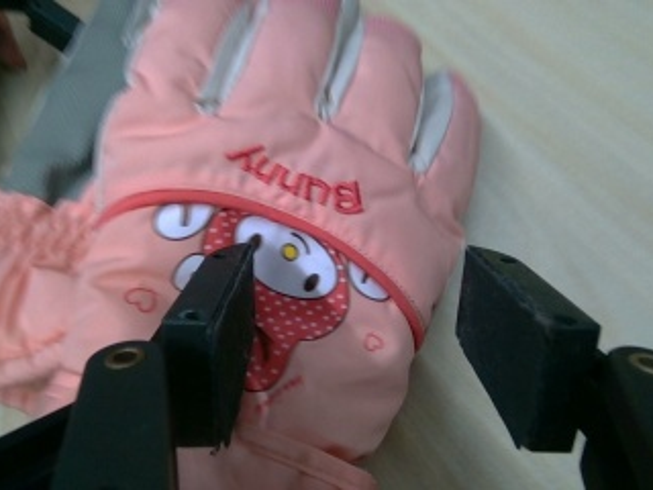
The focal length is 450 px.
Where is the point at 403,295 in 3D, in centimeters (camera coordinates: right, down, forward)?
(1.9, 1.2, 11.0)

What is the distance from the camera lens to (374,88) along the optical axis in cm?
15.1

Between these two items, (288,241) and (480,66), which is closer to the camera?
(288,241)

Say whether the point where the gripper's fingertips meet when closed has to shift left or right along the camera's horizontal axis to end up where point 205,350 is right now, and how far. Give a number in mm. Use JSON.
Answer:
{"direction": "left", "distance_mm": 24}

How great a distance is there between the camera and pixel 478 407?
0.451 ft

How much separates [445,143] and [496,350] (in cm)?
8.4

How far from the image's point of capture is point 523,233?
0.16 metres

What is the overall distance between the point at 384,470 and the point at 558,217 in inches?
4.06

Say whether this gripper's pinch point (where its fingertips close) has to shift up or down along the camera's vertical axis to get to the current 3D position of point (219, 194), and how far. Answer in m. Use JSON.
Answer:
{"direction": "up", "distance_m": 0.020}

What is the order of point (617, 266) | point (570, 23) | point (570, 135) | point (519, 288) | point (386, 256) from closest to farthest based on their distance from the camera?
point (519, 288) → point (386, 256) → point (617, 266) → point (570, 135) → point (570, 23)

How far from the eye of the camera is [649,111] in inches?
6.59

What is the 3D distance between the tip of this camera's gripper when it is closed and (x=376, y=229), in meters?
0.01

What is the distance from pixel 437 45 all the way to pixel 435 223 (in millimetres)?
105

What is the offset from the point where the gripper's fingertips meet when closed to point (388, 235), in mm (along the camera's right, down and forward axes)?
(11, -9, 4)

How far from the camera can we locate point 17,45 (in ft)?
0.77

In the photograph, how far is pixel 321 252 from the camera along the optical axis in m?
0.11

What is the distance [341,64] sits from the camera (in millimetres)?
157

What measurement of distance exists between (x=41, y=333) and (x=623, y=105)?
0.704 feet

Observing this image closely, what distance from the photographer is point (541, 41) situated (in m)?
0.19

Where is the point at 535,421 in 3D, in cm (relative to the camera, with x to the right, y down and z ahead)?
(3.4, 2.8, 7.2)

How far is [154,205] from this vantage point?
0.12 meters

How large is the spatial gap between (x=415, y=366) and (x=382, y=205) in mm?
57

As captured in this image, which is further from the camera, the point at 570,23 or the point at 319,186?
the point at 570,23

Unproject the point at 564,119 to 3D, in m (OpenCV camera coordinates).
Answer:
(0.091, -0.048, 0.172)

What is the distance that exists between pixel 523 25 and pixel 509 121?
0.05m

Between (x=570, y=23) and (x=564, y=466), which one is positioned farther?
(x=570, y=23)

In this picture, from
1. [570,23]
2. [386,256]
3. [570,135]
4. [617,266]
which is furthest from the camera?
[570,23]
